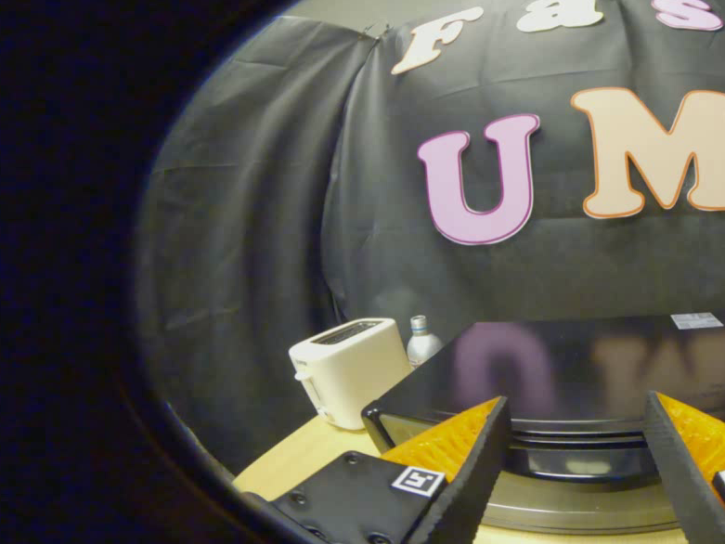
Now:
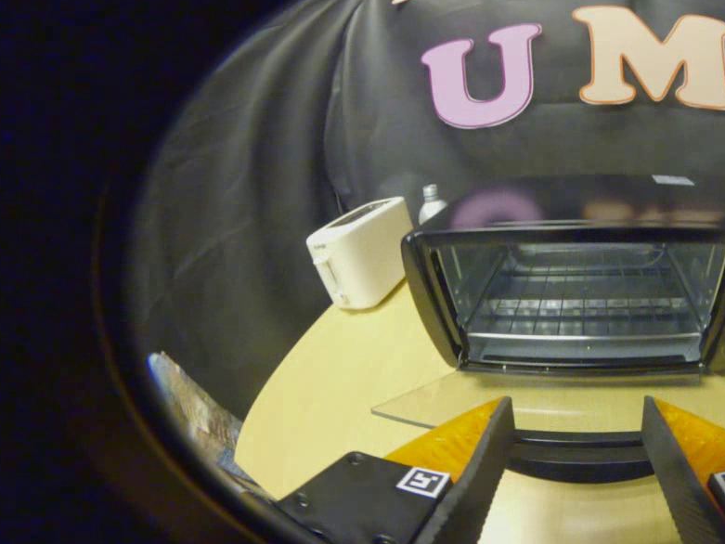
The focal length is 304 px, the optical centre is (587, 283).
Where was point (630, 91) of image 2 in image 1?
[639, 199]
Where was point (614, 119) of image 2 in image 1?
[623, 234]
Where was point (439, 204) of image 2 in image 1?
[429, 339]
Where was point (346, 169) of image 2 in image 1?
[341, 273]
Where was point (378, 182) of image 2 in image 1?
[373, 294]
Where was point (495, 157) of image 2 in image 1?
[495, 278]
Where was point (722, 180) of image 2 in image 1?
out of view
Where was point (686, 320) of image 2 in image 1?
hidden
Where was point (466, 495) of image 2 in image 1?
on the gripper
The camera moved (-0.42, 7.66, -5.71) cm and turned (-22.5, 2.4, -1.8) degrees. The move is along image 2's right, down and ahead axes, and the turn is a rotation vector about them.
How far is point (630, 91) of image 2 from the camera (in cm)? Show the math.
Same point in image 1: (639, 199)
Lens distortion: too large to triangulate
Depth by eye ≈ 50.7 cm
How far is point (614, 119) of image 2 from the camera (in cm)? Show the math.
Same point in image 1: (623, 234)
Lens distortion: too large to triangulate
Depth by eye ≈ 55.3 cm
